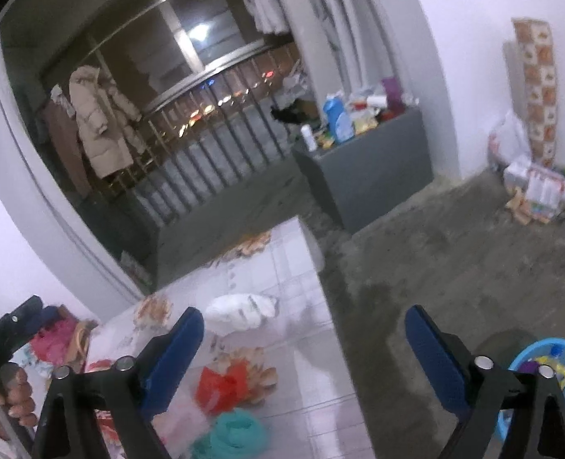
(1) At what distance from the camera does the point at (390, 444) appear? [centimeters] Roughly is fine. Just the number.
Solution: 43
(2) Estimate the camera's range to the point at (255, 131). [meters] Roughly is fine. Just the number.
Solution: 2.16
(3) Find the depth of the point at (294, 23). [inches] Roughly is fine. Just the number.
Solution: 34
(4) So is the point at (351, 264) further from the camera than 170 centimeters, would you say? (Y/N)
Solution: N.
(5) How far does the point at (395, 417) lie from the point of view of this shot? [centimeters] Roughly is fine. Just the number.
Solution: 48
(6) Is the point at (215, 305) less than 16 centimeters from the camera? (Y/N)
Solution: N.
